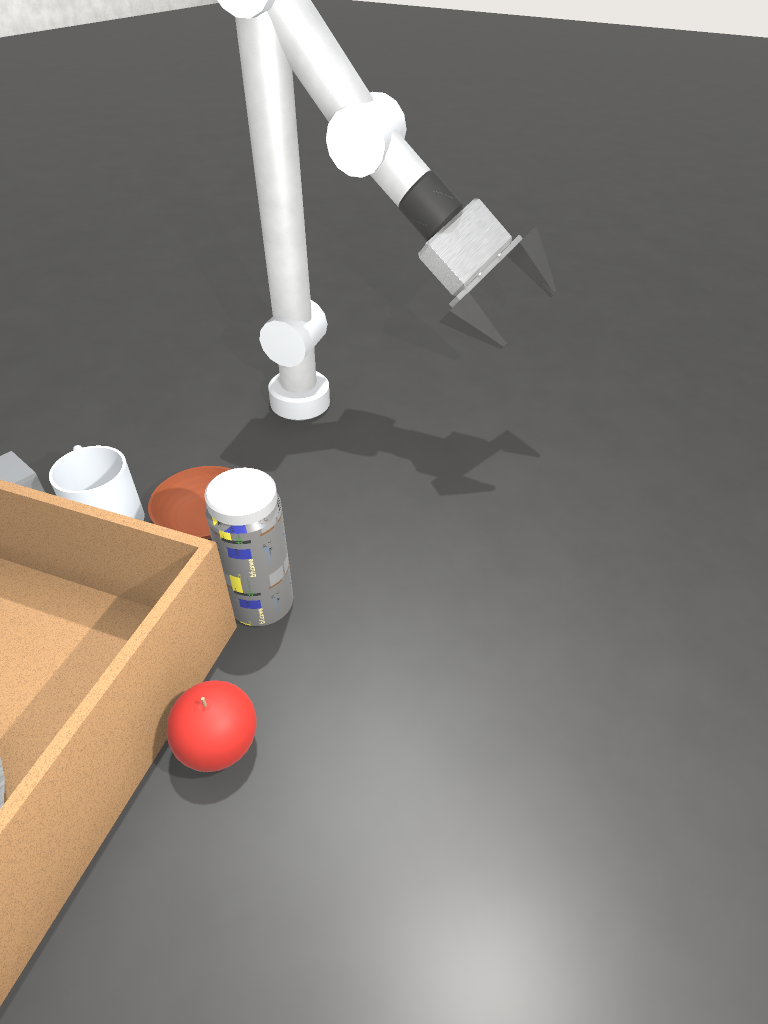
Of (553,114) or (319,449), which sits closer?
(319,449)

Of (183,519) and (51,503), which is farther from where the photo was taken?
(183,519)

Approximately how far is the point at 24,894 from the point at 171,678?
16.2cm

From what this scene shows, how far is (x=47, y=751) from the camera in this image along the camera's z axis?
387 mm

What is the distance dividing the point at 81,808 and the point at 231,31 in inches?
148.73

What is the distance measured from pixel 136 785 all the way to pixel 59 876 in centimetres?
8.0

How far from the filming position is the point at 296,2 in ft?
1.79

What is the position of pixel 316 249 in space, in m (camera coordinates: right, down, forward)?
(-0.134, -0.519, 1.235)

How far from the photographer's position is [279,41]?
56.5cm

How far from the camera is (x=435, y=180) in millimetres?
623

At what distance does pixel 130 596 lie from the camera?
0.61 metres

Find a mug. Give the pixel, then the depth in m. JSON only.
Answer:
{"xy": [94, 474], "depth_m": 0.687}

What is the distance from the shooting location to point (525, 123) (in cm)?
196.3

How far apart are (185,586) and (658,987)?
1.393 feet

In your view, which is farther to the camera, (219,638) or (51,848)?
(219,638)

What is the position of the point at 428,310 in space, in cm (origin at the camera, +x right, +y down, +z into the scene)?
(7.6, -34.3, 106.4)

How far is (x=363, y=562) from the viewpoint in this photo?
66.0cm

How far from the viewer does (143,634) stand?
44.9cm
